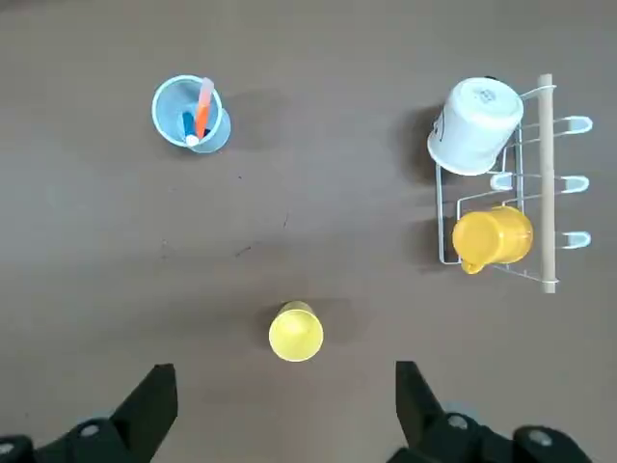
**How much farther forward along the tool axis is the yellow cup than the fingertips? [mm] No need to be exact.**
389

